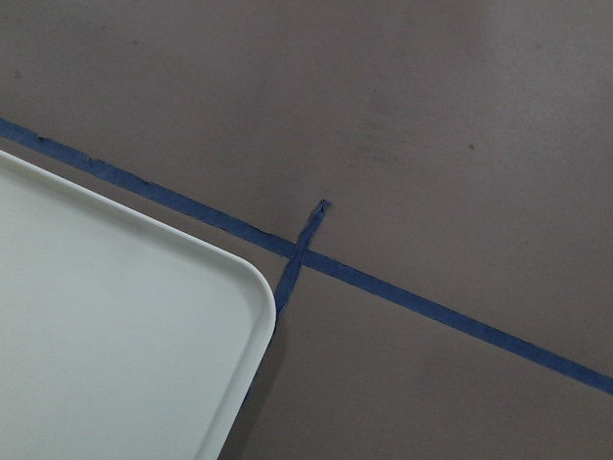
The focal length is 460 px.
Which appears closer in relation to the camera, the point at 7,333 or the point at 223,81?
the point at 7,333

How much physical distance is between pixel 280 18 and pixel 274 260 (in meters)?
0.16

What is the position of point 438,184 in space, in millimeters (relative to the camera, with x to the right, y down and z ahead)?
(85, -29, 293)

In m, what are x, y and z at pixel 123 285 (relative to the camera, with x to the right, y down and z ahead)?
(-0.103, 0.031, 0.256)

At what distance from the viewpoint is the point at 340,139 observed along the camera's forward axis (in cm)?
28.9

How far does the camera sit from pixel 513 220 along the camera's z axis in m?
0.30

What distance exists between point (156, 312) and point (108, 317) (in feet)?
0.09

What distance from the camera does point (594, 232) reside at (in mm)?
302

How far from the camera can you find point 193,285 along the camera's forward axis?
0.26 m

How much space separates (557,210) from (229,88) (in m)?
0.23

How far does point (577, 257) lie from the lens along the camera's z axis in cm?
29.8

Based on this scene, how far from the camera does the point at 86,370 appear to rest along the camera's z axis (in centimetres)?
24.8

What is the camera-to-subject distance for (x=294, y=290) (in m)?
0.27

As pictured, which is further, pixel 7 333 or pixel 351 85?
pixel 351 85

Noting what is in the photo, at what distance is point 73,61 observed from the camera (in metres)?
0.28

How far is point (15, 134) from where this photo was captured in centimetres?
26.4

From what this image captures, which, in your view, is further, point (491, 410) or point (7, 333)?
point (491, 410)

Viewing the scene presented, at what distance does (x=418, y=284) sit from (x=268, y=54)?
17.3cm

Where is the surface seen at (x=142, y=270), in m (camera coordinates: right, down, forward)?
(-0.093, 0.023, 0.259)

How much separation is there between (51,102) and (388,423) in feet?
0.90

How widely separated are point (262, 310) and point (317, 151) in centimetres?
10.4
